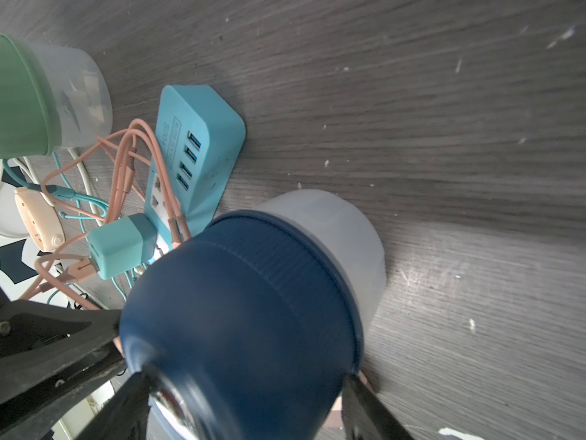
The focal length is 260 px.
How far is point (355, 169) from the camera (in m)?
0.14
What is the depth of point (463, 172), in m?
0.11
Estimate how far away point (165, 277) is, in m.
0.09
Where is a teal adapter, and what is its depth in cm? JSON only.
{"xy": [121, 243], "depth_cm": 20.1}
